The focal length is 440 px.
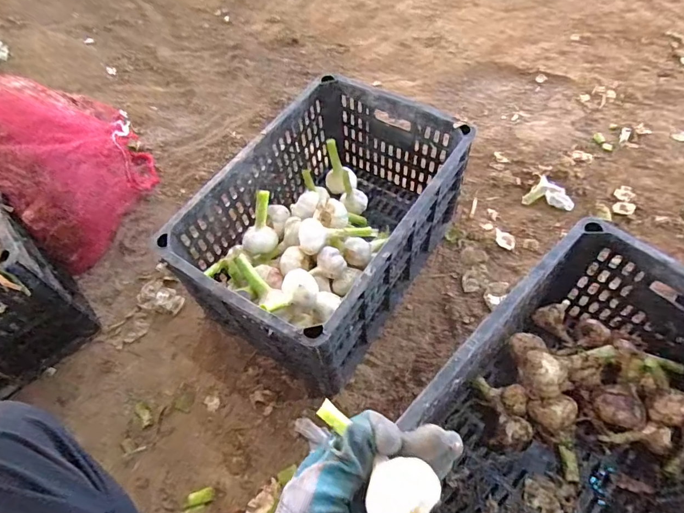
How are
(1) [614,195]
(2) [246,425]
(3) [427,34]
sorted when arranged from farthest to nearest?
(3) [427,34]
(1) [614,195]
(2) [246,425]

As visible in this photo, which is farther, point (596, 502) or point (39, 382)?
point (39, 382)

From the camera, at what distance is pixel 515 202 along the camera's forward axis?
90.1cm

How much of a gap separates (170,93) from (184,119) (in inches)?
3.61

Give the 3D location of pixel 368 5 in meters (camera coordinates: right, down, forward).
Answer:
(0.081, -0.774, 1.363)

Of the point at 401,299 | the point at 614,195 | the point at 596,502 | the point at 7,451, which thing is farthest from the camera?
the point at 614,195

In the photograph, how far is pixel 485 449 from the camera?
635 mm

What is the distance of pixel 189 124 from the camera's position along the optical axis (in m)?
1.120

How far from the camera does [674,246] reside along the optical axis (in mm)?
841

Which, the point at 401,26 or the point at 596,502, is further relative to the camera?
the point at 401,26

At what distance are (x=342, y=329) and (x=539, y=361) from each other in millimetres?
275

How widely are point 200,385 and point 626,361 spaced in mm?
640

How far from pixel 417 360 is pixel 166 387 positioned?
1.410ft

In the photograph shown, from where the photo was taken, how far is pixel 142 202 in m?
0.958

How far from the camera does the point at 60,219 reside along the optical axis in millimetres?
866

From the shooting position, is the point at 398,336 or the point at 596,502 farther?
the point at 398,336

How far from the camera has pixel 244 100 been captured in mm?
1168

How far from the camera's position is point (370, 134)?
2.739 feet

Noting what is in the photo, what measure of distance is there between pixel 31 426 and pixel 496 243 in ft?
2.503

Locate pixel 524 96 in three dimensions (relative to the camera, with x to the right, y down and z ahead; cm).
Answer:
(44.8, -39.3, 108.9)

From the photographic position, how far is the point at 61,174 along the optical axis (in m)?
0.787

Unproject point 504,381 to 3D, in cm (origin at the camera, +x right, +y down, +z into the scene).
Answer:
(25.2, 19.3, 68.2)

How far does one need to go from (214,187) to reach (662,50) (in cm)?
120.2
